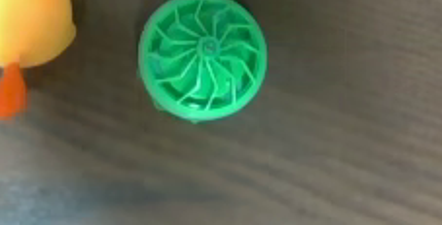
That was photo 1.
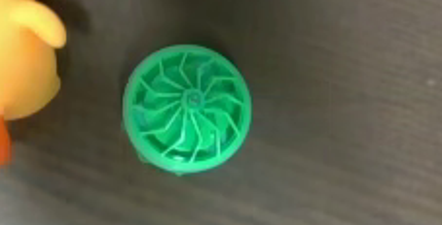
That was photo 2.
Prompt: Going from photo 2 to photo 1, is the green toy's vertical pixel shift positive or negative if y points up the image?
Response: positive

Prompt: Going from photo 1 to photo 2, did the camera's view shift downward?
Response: no

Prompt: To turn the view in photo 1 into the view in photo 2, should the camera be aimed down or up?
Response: up

